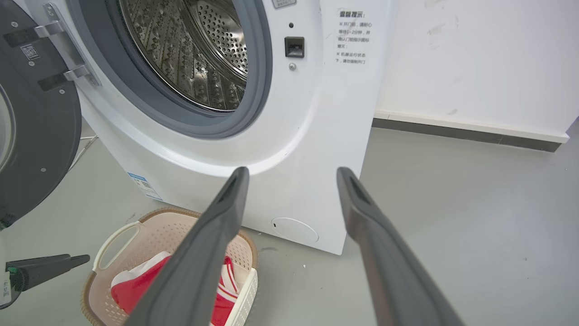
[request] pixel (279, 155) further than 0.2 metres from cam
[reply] yes
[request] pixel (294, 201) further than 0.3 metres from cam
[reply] yes
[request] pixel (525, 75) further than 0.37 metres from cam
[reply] yes
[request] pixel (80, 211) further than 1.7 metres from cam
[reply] no
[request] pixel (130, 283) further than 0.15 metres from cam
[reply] yes
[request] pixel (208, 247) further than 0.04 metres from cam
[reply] yes
